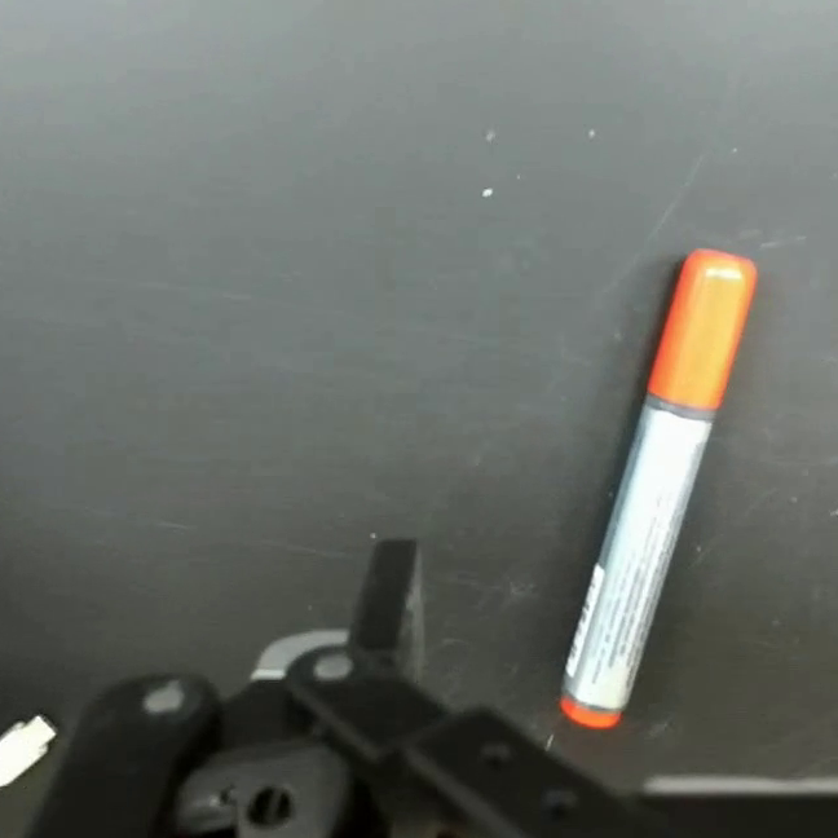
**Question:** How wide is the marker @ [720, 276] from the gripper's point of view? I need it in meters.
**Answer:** Probably around 0.017 m.

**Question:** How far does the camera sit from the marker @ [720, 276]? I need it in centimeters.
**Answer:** Roughly 22.4 cm.

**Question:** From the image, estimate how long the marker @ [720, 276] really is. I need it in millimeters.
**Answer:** I'd put the marker @ [720, 276] at 130 mm.

